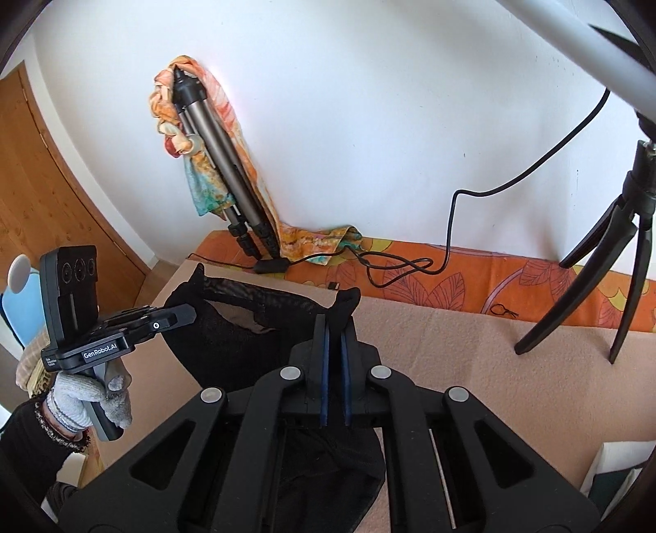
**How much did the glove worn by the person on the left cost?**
The photo doesn't show what the glove cost, so I can't tell.

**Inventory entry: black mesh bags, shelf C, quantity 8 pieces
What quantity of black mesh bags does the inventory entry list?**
8 pieces

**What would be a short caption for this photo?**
Gripper above a cloth-covered surface

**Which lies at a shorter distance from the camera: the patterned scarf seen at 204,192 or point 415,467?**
point 415,467

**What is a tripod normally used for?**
It is used to hold a camera or other equipment steady.

